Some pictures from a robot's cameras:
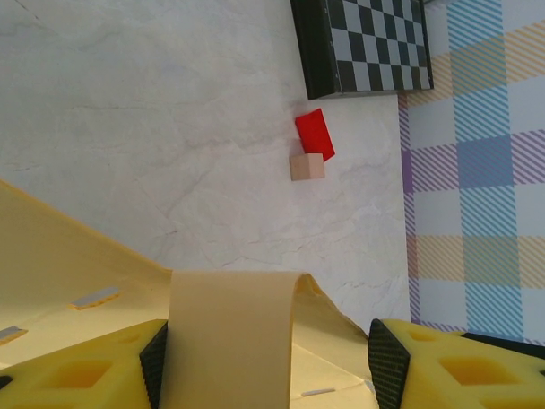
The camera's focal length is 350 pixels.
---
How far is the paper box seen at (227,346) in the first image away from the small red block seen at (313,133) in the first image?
38.7 centimetres.
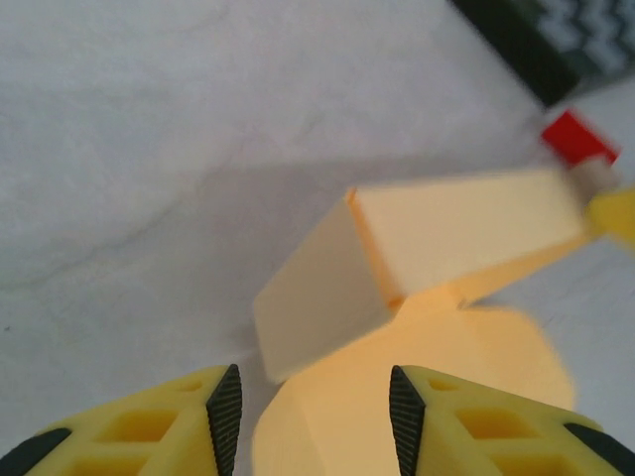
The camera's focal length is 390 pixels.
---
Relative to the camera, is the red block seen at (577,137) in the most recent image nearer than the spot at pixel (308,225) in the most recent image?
No.
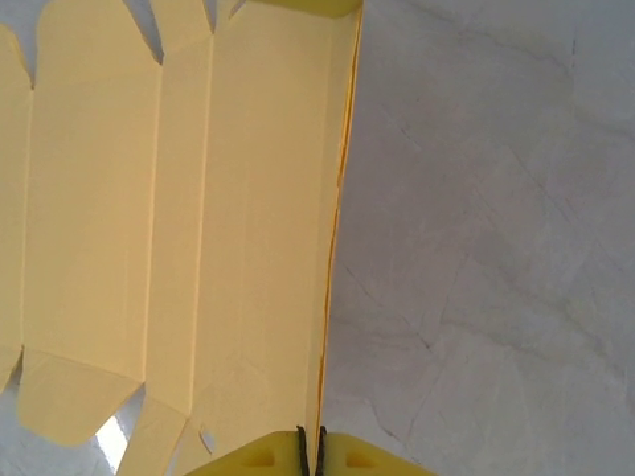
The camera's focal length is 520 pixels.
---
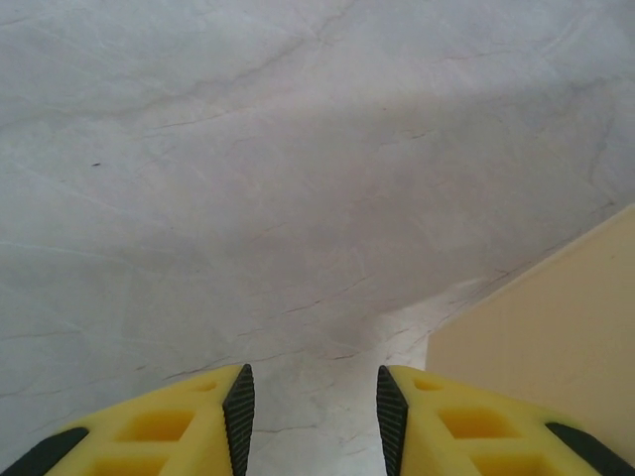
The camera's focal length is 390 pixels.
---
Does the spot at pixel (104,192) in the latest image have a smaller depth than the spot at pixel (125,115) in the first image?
Yes.
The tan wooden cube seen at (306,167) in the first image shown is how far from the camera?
41.7 centimetres.
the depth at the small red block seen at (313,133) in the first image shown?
44.0 centimetres.
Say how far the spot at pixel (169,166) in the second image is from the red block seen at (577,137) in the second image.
35.8 centimetres.
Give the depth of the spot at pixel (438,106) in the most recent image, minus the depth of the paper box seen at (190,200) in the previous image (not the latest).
-7.9 centimetres.
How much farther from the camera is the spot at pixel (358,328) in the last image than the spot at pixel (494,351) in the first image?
8.6 centimetres.
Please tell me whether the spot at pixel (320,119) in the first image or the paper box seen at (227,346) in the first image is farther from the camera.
The spot at pixel (320,119) in the first image.
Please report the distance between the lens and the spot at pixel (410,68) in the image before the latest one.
32.2 centimetres.
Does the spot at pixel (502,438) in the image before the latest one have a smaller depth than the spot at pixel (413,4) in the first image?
Yes.
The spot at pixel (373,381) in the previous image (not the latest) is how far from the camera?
29.5 centimetres.
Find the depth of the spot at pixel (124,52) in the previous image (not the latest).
30.6 centimetres.
